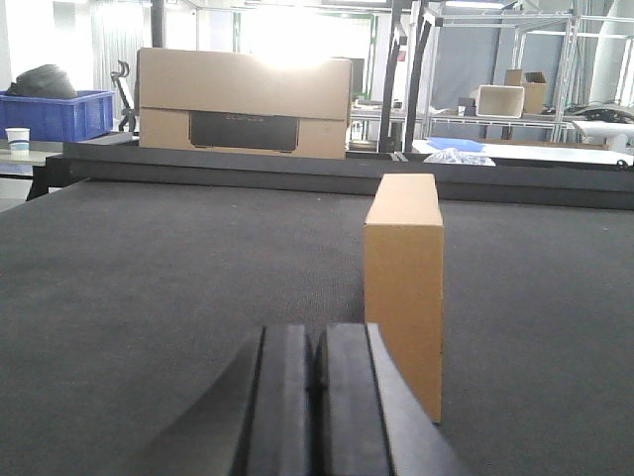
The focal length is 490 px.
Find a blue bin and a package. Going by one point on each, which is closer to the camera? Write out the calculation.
Blue bin: pixel (59, 111), depth ≈ 171.7 cm
Package: pixel (403, 279), depth ≈ 33.6 cm
Depths: 33.6 < 171.7
Closer: package
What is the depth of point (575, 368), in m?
0.453
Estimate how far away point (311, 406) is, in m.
0.087
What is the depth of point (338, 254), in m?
0.721
